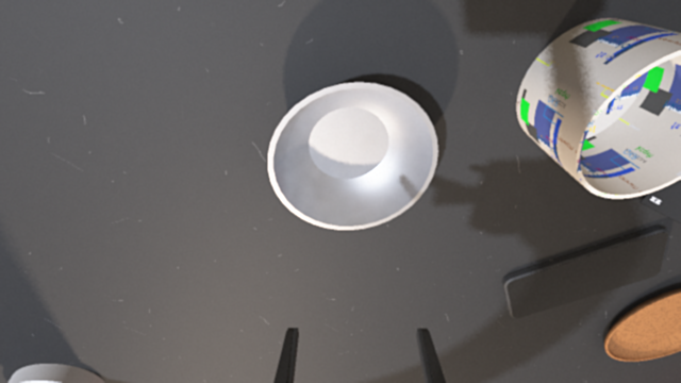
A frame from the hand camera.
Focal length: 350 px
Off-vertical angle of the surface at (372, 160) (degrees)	90 degrees
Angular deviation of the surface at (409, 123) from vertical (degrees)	37 degrees
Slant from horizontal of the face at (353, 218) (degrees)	65 degrees
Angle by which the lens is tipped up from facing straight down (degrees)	36 degrees
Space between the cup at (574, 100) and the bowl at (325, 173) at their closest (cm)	6.2 cm
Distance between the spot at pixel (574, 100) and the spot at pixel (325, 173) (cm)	15.1 cm
